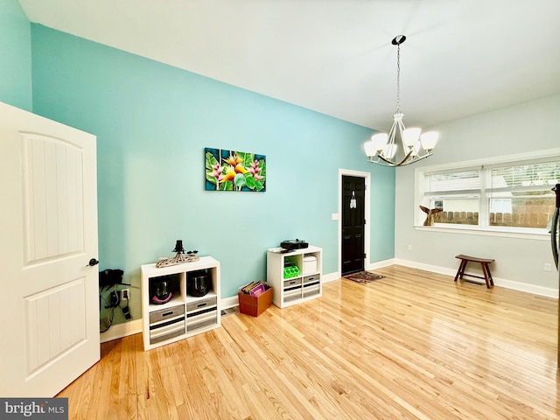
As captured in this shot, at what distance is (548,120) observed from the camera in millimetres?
3068

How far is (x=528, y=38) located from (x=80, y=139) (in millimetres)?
4041

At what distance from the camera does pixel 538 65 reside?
7.79 ft

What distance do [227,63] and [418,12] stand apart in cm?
183

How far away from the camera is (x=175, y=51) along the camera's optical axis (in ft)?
7.19

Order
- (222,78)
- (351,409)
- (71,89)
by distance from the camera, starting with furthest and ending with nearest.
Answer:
(222,78)
(71,89)
(351,409)

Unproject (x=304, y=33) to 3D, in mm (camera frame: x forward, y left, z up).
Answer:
(1959, -220, 1614)

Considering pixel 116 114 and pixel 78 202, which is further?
pixel 116 114

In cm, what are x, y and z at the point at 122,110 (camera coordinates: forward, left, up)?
(218, 160, 101)

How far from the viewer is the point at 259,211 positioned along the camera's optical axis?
3.02 meters

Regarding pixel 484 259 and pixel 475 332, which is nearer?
pixel 475 332

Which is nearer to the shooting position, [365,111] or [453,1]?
[453,1]

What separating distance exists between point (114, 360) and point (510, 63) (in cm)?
493

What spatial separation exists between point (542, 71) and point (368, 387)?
153 inches

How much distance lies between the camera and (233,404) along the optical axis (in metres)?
1.43

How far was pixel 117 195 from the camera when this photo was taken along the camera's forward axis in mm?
2143

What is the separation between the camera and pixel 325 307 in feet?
9.28

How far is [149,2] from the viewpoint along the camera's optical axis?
1683 millimetres

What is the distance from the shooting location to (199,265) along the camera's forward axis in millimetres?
2232

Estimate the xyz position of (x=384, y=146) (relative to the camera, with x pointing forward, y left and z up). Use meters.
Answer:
(2.23, -1.09, 0.66)

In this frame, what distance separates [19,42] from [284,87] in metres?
2.43

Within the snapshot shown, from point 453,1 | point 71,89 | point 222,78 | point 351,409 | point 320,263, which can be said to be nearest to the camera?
point 351,409

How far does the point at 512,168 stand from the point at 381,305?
3.21 m
